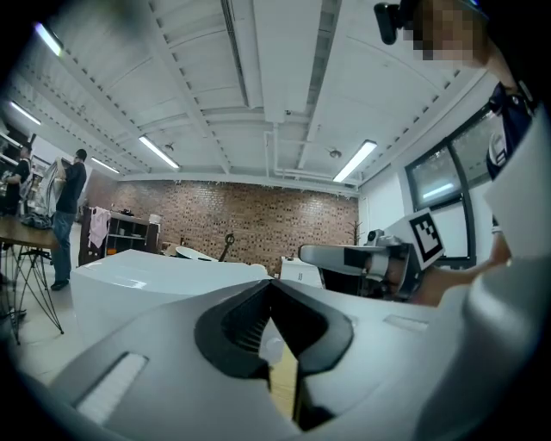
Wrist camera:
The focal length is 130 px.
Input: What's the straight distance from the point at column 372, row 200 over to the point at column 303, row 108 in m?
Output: 2.44
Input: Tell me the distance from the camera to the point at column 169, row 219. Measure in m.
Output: 3.02
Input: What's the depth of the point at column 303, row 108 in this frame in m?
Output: 1.24
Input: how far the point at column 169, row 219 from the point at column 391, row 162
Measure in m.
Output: 5.43
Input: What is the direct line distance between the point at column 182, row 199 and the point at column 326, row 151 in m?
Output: 3.75
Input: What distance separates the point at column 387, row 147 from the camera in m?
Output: 1.81
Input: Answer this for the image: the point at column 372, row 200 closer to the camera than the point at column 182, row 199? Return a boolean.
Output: True
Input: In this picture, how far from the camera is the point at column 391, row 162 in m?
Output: 1.92
